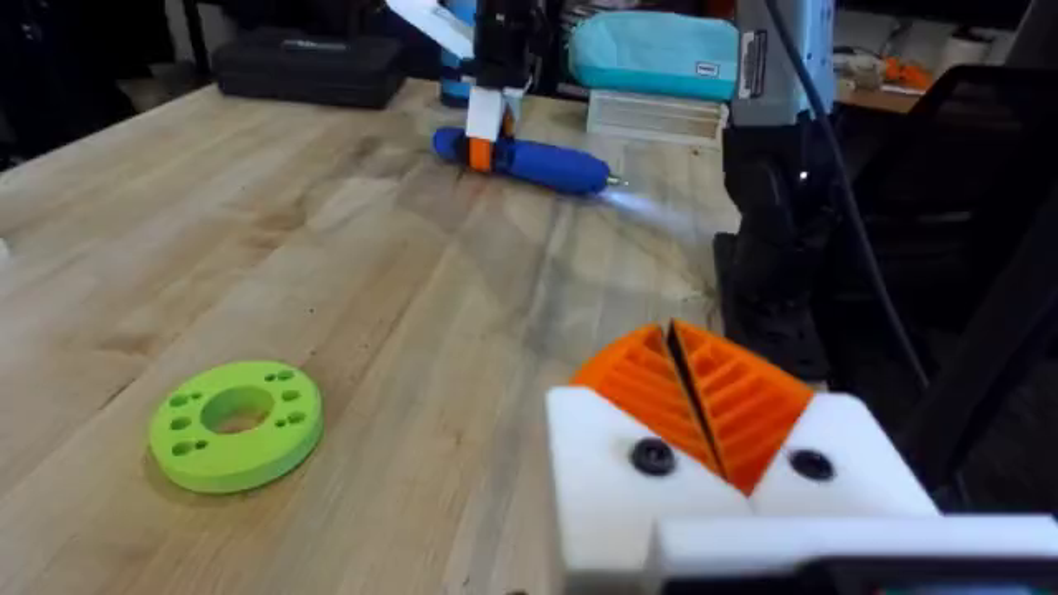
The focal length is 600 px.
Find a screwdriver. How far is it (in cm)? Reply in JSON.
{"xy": [559, 167], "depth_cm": 64.6}
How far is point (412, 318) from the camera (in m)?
0.455
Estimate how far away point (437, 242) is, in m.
0.551
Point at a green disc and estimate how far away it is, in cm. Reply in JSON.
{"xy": [237, 423], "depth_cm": 35.1}
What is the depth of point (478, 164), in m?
0.654
